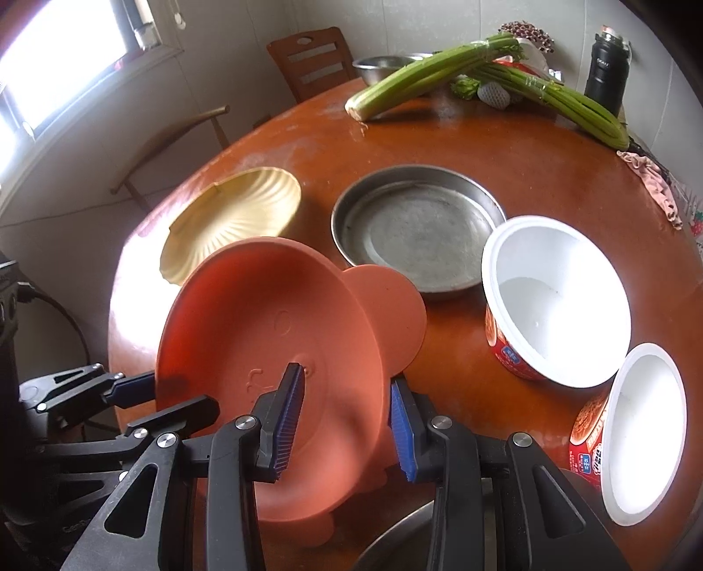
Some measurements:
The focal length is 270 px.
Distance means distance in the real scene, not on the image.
Straight-line distance, point (x=178, y=363) to point (x=193, y=122): 957 mm.
The scene depth at point (x=192, y=380) is 139 mm.
In camera coordinates, point (x=193, y=122) has a depth of 679 mm.
The depth of point (x=555, y=202) minus the depth of point (x=178, y=363) comes out to 77 mm.
The actual distance between point (x=360, y=407) and point (x=386, y=175) is close to 199 mm.
